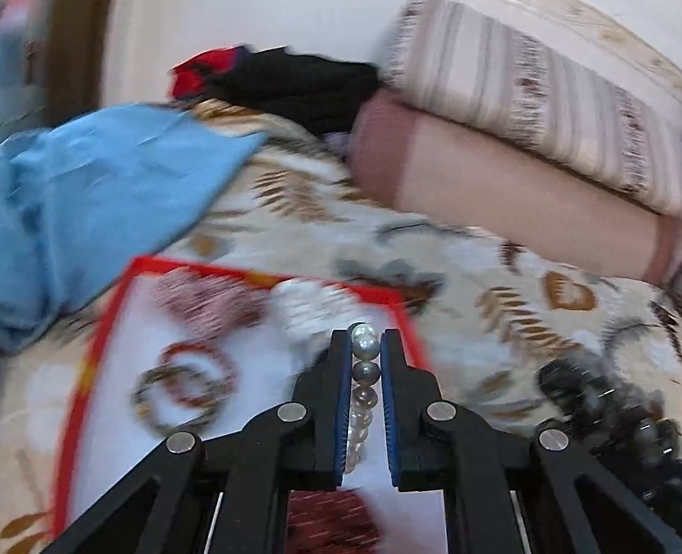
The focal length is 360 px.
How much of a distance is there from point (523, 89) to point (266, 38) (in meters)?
0.657

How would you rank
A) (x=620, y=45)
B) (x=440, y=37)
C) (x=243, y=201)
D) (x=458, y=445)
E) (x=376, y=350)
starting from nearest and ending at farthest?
1. (x=458, y=445)
2. (x=376, y=350)
3. (x=243, y=201)
4. (x=440, y=37)
5. (x=620, y=45)

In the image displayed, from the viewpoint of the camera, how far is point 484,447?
0.064m

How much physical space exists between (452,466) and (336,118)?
0.725 metres

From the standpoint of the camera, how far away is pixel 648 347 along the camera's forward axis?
1.434ft

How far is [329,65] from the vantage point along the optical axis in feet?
2.359

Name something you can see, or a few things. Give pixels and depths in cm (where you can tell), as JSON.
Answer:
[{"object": "red patterned scrunchie", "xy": [328, 524], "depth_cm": 16.2}, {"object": "pearl bracelet", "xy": [362, 383]}, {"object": "red-rimmed white tray", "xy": [92, 371], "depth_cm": 21.0}, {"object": "blue cloth", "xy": [33, 217]}, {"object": "white scrunchie", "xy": [311, 300], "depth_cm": 31.8}, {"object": "pink scrunchie", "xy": [205, 306], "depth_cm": 26.6}]

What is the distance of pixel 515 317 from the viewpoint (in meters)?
0.439

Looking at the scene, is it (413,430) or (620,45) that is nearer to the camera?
(413,430)

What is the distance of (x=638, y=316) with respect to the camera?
51.4cm

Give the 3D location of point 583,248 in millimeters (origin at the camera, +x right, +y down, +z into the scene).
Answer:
(505, -51, 634)

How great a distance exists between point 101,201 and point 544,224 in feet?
2.441

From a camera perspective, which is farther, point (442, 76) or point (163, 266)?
point (442, 76)

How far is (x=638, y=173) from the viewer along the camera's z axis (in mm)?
521

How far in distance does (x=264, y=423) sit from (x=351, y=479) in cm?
18.6

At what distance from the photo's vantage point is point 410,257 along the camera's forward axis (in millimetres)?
496

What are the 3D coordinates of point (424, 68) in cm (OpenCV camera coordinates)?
(13.8, -35.3, 53.0)

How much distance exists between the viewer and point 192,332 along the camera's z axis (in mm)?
283
